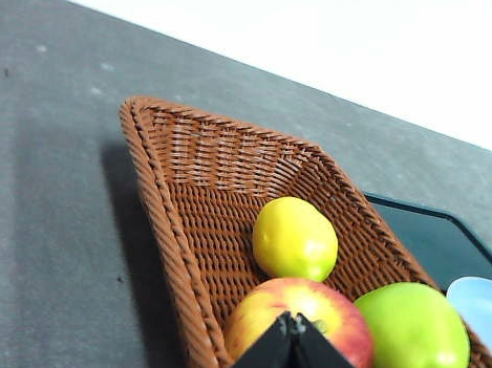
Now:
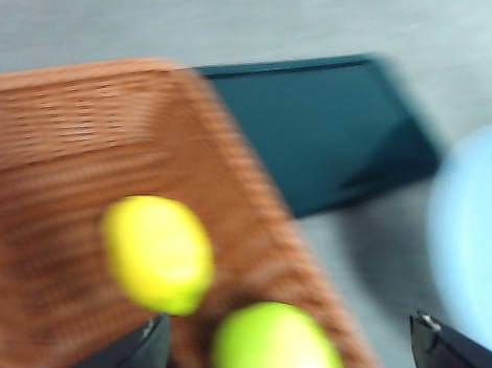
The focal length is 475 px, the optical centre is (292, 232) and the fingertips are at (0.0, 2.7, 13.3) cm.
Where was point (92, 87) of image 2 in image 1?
[257, 142]
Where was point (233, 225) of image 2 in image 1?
[350, 246]
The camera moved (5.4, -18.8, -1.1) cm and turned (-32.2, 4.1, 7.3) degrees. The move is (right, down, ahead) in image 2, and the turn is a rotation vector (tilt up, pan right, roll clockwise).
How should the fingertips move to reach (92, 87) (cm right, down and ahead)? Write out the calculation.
In image 1: (257, 142)
Lens distortion: small
With the camera's turn undone = (257, 142) rotated by (32.2, -4.1, -7.3) degrees = (167, -201)
Shift in y = -201 − 87 = -288 px
Pixels from centre = -201 − 232 = -433 px
Depth = (focal length × move down − pixels from centre × move ahead) ÷ shift = (475 × (-18.8) − (-433) × (-1.1)) ÷ (-288) = (-8930 − 476.3) ÷ (-288) = -9406.3 ÷ (-288) = 32.7 cm
Right of the camera ≈ -13.6 cm
Down from the camera ≈ -9.9 cm
From the fingertips = (right, down, depth) − fingertips = (-13.6, -9.9, 32.7) − (0.0, 2.7, 13.3) = (-13.6, -12.6, 19.4) cm
Is that point where the fingertips would close? no
